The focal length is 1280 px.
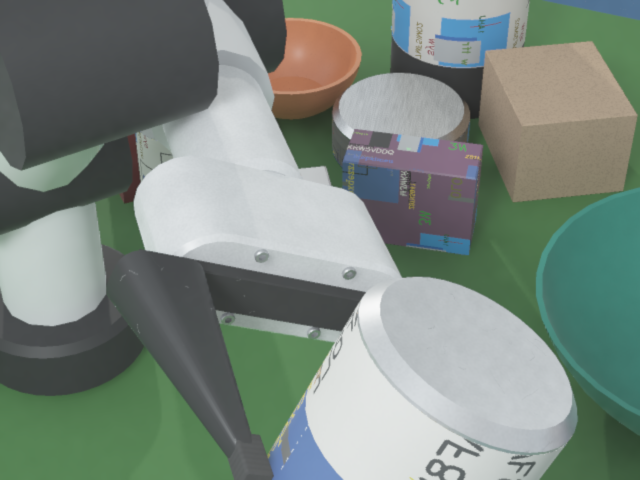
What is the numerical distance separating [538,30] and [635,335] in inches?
12.53

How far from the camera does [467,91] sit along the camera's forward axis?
2.700ft

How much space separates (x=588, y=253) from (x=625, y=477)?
126mm

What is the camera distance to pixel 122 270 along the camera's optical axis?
0.395 m

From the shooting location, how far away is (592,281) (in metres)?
0.678

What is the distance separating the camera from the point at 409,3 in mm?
801

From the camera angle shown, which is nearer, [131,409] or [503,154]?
[131,409]

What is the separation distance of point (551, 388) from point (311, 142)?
49.4 centimetres

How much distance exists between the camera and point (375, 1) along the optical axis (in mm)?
955

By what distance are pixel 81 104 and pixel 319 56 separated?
44.3cm

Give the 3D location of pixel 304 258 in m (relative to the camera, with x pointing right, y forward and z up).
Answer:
(-0.005, 0.427, -0.006)

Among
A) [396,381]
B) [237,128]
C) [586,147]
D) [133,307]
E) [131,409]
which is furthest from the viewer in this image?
[586,147]

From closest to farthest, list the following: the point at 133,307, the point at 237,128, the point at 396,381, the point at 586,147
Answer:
the point at 396,381, the point at 133,307, the point at 237,128, the point at 586,147

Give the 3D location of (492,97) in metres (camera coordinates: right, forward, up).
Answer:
(0.107, 0.790, 0.088)

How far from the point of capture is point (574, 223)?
2.192 ft

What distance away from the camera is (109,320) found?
2.109 ft

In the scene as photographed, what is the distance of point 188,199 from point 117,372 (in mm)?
252

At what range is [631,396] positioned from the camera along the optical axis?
25.32 inches

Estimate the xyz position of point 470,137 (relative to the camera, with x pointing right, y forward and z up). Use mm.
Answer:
(97, 822, 66)

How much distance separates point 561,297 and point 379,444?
1.152 ft

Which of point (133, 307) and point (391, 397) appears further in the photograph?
point (133, 307)

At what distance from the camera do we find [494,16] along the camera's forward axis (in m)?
0.791
